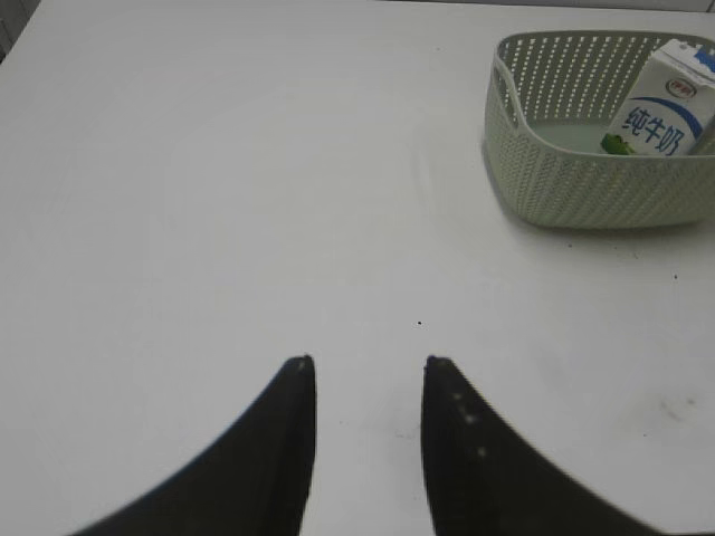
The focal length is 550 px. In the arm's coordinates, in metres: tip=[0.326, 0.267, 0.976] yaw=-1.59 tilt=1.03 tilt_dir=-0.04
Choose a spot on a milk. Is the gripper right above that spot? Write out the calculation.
Milk: at (669, 105)
Going straight down, the gripper lands: below the picture
Offset right in the picture ~ 0.224 m
Offset up in the picture ~ 0.279 m
Picture right, in the arm's axes = (cos(yaw), sin(yaw)) = (cos(-1.59), sin(-1.59)) = (-0.019, -1.000)
Picture up, in the arm's axes = (-sin(yaw), cos(yaw)) = (1.000, -0.019)
Move = offset right * picture right + offset up * picture up = 0.224 * (-0.019, -1.000) + 0.279 * (1.000, -0.019) = (0.275, -0.229) m
Target = tip + move = (0.326, 0.267) + (0.275, -0.229) = (0.601, 0.038) m
Distance to move = sqrt(0.275**2 + (-0.229)**2) = 0.358 m
Lined up (within 0.02 m)? 0.358 >= 0.02, so no
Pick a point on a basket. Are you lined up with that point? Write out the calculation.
Basket: at (581, 191)
Going straight down, the gripper lands: below the picture
Offset right in the picture ~ 0.150 m
Offset up in the picture ~ 0.209 m
Picture right, in the arm's axes = (cos(yaw), sin(yaw)) = (cos(-1.59), sin(-1.59)) = (-0.019, -1.000)
Picture up, in the arm's axes = (-sin(yaw), cos(yaw)) = (1.000, -0.019)
Move = offset right * picture right + offset up * picture up = 0.150 * (-0.019, -1.000) + 0.209 * (1.000, -0.019) = (0.206, -0.154) m
Target = tip + move = (0.326, 0.267) + (0.206, -0.154) = (0.532, 0.113) m
Distance to move = sqrt(0.206**2 + (-0.154)**2) = 0.257 m
Lined up (within 0.02 m)? 0.257 >= 0.02, so no
